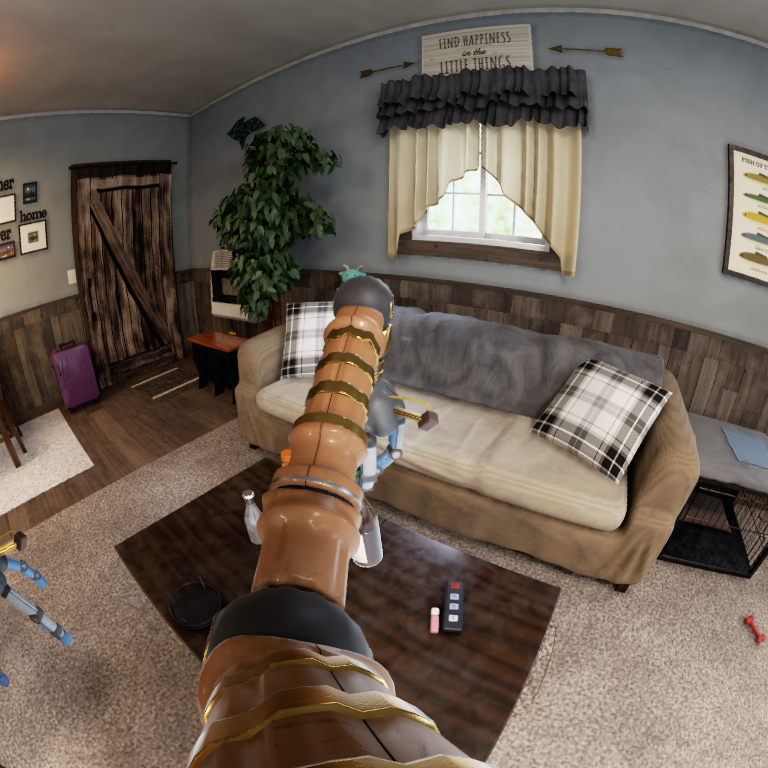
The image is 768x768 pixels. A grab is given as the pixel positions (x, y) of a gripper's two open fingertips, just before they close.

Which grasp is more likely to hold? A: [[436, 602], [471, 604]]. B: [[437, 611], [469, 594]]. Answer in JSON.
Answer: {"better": "A", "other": "blocked"}

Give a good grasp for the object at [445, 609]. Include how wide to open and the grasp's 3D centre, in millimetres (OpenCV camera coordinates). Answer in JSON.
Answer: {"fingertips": [[438, 604], [468, 606]], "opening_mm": 69, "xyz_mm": [157, 500, 717]}

